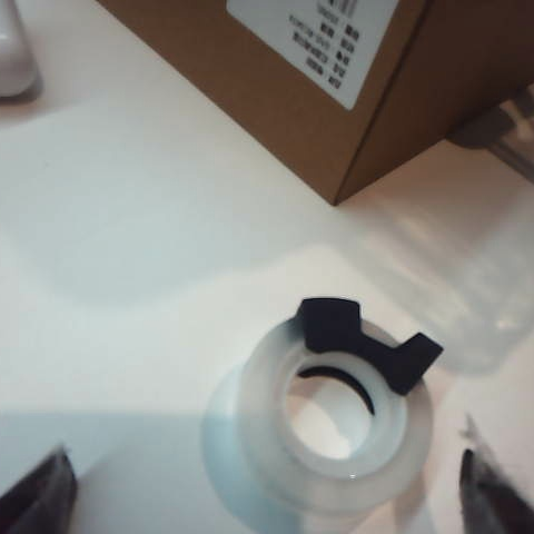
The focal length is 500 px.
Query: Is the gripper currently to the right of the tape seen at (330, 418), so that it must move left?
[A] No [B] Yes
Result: A
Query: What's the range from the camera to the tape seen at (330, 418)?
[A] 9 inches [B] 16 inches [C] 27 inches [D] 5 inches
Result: D
